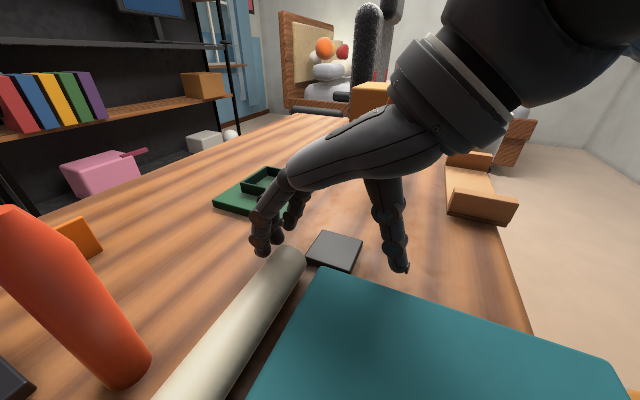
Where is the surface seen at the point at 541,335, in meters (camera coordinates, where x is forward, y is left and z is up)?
(1.040, -0.970, -0.594)

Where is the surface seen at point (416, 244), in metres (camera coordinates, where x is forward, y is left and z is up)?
(0.273, -0.111, -0.051)

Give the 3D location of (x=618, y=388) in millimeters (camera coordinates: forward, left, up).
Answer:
(136, -171, -108)

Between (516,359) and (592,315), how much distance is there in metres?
1.589

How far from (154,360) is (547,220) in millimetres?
2430

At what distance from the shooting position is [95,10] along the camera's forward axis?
173.3 cm

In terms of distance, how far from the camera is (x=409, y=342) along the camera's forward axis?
0.510 feet

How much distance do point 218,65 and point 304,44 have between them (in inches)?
51.64

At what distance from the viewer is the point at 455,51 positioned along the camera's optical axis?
0.099m

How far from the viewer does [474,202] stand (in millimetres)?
299

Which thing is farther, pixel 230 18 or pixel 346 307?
pixel 230 18

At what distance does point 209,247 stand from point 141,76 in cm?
260.8

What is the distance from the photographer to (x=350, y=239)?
263 millimetres

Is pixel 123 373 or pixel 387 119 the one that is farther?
pixel 123 373

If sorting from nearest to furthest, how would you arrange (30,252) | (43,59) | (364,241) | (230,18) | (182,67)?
(30,252) < (364,241) < (43,59) < (182,67) < (230,18)

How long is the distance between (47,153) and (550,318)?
3166 mm

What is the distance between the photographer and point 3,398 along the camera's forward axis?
13.8 centimetres

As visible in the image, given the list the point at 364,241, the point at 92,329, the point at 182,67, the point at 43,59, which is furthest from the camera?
the point at 182,67

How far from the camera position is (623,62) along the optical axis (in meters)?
2.682

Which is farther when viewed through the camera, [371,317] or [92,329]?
[371,317]

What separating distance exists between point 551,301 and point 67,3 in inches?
134.57

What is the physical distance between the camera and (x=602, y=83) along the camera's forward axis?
2.821 meters

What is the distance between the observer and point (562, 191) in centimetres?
216.8
